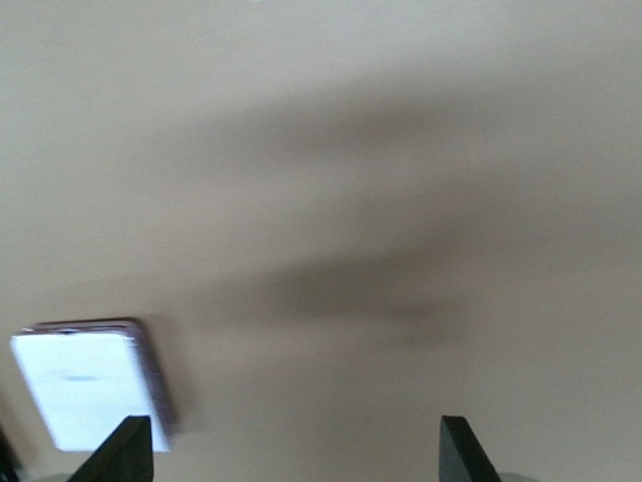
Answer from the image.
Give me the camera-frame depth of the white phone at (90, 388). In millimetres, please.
283 mm.
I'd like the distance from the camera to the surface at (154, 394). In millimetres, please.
285 mm.
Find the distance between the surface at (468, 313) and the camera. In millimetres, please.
255 mm.
